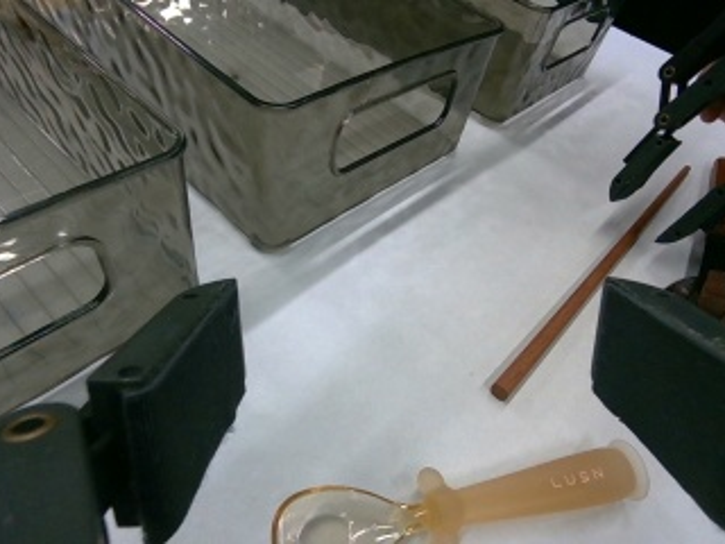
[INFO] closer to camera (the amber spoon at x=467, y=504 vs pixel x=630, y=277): the amber spoon at x=467, y=504
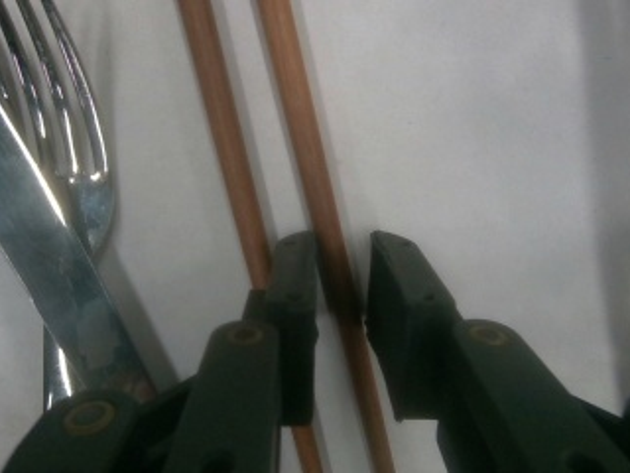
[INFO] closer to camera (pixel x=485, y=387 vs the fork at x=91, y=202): pixel x=485, y=387
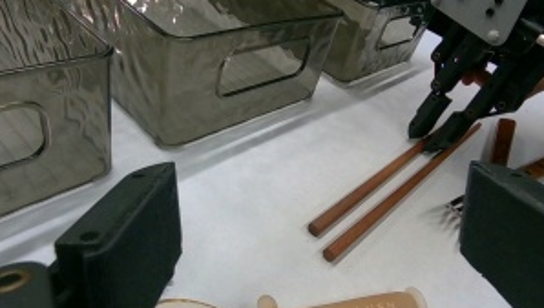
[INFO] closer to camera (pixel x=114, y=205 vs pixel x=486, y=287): pixel x=114, y=205
